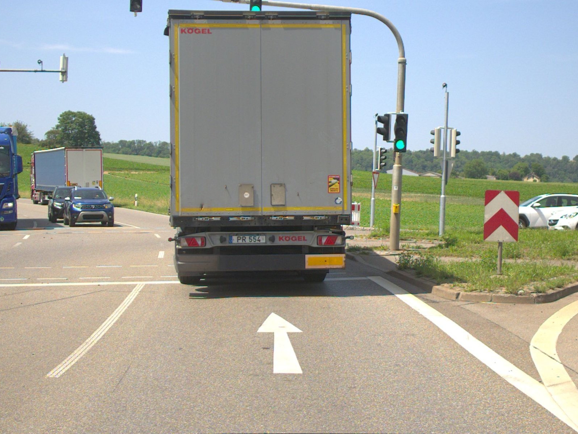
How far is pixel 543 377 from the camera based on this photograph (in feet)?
34.7

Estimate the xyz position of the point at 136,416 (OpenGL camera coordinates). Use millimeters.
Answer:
(-1047, -1360, -8508)

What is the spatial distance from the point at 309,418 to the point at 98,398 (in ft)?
5.60

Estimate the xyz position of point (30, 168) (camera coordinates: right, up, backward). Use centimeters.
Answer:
(-989, 183, -4735)

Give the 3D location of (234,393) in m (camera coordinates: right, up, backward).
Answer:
(-0.42, -1.34, -9.50)

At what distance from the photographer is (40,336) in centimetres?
1289

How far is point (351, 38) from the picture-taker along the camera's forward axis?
16.7 meters

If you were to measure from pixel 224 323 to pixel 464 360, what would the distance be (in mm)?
3808

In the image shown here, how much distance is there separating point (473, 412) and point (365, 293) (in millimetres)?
9186

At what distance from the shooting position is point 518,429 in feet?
26.4

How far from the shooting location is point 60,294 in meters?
17.9

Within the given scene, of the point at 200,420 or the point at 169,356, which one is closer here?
the point at 200,420

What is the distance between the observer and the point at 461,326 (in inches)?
553

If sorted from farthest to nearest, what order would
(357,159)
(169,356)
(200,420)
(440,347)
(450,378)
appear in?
(357,159) → (440,347) → (169,356) → (450,378) → (200,420)

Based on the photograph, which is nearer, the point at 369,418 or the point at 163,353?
the point at 369,418

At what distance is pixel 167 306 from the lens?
16.1 metres

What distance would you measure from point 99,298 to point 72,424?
9.26 m

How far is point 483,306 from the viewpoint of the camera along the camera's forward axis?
16.0 meters

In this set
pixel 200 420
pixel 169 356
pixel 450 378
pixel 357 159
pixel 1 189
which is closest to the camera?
pixel 200 420

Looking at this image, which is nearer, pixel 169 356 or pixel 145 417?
pixel 145 417

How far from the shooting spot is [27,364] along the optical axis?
10837 mm

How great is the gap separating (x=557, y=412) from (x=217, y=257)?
907cm

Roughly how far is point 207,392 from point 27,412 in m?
1.53
